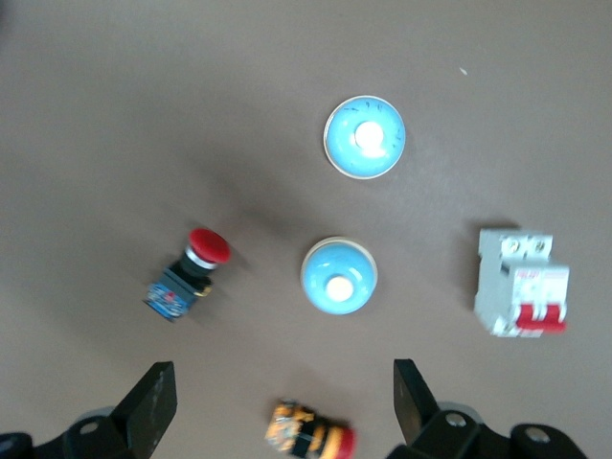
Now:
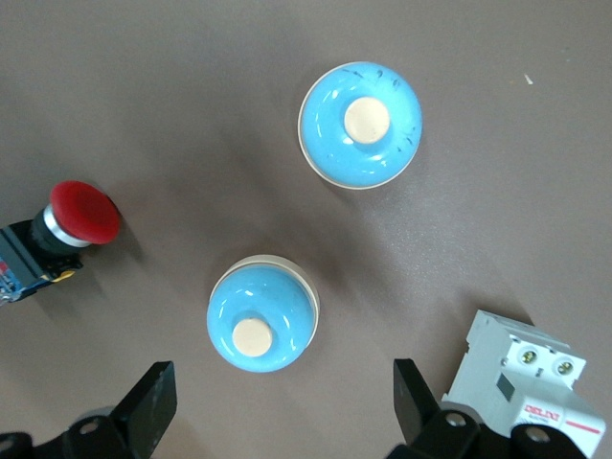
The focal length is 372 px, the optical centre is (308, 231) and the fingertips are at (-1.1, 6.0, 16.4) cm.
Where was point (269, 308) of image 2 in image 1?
[343, 268]
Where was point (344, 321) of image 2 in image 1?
[392, 264]
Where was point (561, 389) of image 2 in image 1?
[541, 261]
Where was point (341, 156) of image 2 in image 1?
[359, 161]
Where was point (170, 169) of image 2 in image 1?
[247, 201]
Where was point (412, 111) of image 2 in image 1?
[394, 120]
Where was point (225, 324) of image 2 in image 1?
[319, 288]
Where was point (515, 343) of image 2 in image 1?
[504, 240]
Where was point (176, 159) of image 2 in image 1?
[251, 194]
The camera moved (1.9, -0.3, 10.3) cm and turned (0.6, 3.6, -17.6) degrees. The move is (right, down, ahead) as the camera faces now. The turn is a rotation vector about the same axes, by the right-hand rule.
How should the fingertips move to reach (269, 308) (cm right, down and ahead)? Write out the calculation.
In image 1: (343, 268)
Lens distortion: small
With the camera's turn undone = (343, 268) rotated by (-0.6, -3.6, 17.6) degrees = (307, 277)
Shift in x = 307 - 269 = 38 px
Pixels from centre = 307 - 308 = -1 px
Depth = (focal length * move right - pixels from centre * move ahead) / shift = (372 * 1.9 - (-1) * 10.3) / 38 = (706.8 - (-10.3)) / 38 = 717.1 / 38 = 18.9 cm
Right of the camera = (x - centre x) * depth / focal length = (269 - 308) * 18.9 / 372 = -2.0 cm
Down from the camera = (y - centre y) * depth / focal length = (308 - 231) * 18.9 / 372 = 3.9 cm
From the fingertips = (right, down, depth) - fingertips = (-2.0, 3.9, 18.9) - (-1.1, 6.0, 16.4) = (-0.9, -2.1, 2.5) cm
Would closing now pinch that exact spot? no
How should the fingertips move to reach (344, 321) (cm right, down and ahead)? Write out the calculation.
In image 1: (392, 264)
Lens distortion: small
With the camera's turn undone = (392, 264) rotated by (-0.6, -3.6, 17.6) degrees = (354, 288)
Shift in y = 288 - 321 = -33 px
Pixels from centre = 288 - 231 = 57 px
Depth = (focal length * move down - pixels from centre * move ahead) / shift = (372 * (-0.3) - 57 * 10.3) / (-33) = (-111.6 - 587.1) / (-33) = -698.7 / (-33) = 21.2 cm
Right of the camera = (x - centre x) * depth / focal length = (344 - 308) * 21.2 / 372 = 2.1 cm
Down from the camera = (y - centre y) * depth / focal length = (321 - 231) * 21.2 / 372 = 5.1 cm
From the fingertips = (right, down, depth) - fingertips = (2.1, 5.1, 21.2) - (-1.1, 6.0, 16.4) = (3.2, -0.9, 4.8) cm
Would closing now pinch that exact spot? no
